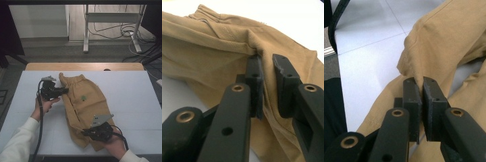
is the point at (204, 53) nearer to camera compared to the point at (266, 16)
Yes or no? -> yes
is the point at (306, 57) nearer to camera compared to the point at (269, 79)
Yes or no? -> no
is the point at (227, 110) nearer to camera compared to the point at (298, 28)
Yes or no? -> yes
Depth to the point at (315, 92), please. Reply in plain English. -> I'd estimate 7.4 centimetres.
